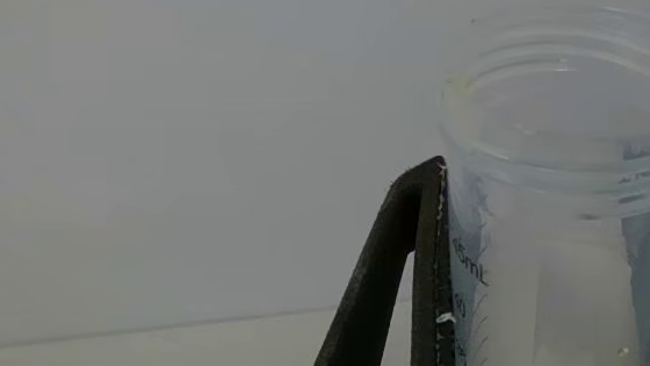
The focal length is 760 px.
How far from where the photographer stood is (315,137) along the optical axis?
309mm

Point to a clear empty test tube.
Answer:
(582,121)

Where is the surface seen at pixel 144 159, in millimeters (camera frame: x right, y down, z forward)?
(-68, -9, 317)

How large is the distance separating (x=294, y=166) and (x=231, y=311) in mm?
92

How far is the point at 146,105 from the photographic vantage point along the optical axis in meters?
0.302

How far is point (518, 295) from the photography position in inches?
3.73

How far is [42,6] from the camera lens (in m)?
0.278

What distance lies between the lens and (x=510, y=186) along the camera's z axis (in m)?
0.088

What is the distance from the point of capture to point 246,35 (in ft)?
0.927

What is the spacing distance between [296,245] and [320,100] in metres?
0.077

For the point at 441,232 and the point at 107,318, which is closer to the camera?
the point at 441,232

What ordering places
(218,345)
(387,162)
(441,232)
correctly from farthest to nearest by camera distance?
(218,345)
(387,162)
(441,232)

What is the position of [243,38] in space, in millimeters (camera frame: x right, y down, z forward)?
(-27, -51, 283)

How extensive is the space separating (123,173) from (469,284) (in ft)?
0.794

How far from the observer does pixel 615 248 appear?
8.8 cm

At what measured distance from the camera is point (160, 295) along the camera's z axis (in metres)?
0.365

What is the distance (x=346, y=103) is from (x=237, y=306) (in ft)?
0.405

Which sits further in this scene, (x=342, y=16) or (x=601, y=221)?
(x=342, y=16)
